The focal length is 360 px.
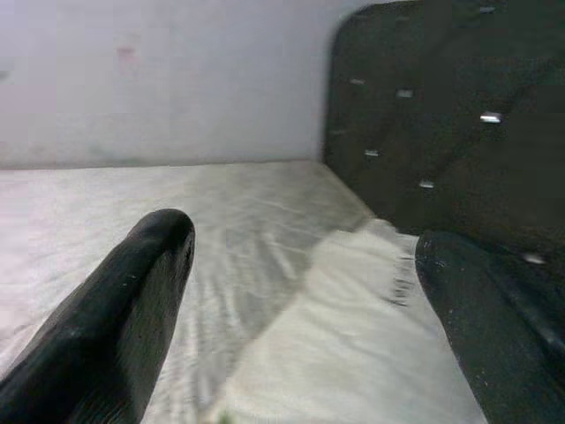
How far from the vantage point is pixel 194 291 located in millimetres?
709

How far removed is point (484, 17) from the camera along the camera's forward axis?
0.644 meters

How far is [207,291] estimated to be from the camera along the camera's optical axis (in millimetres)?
709

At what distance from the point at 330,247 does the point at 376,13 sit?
75.8 cm

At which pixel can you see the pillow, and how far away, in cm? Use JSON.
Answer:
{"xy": [353, 353], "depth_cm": 39.2}

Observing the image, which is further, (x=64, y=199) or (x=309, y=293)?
(x=64, y=199)

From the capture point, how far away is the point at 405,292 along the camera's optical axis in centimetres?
47.5

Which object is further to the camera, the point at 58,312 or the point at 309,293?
the point at 309,293

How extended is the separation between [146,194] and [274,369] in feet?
2.749

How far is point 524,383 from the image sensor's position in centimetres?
6.3

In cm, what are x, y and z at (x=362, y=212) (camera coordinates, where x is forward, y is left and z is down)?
(103.9, -22.5, 0.9)

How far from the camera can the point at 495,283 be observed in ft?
0.230

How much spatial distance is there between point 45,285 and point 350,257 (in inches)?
23.45

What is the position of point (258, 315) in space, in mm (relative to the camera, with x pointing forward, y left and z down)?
(657, 49, 196)

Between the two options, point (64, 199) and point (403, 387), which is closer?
point (403, 387)

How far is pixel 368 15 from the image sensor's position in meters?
1.068

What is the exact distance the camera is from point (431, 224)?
775 millimetres

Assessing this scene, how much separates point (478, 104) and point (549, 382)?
68.3cm
